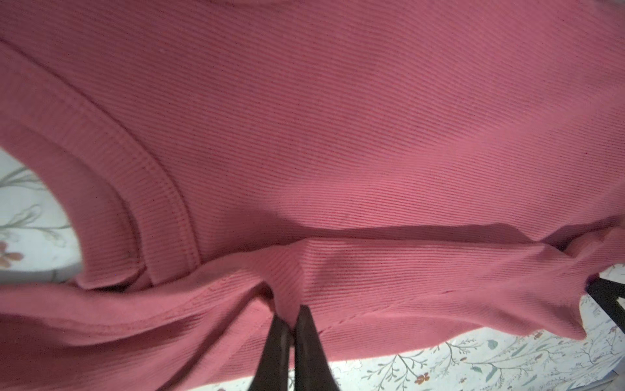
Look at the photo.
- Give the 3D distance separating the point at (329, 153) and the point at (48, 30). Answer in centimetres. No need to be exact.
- 10cm
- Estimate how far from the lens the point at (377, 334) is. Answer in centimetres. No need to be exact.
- 16cm
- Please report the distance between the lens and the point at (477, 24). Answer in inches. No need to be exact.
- 3in
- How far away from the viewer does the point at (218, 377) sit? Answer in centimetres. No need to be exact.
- 13cm
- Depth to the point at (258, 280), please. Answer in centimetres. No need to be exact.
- 11cm
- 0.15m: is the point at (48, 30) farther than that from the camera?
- Nope
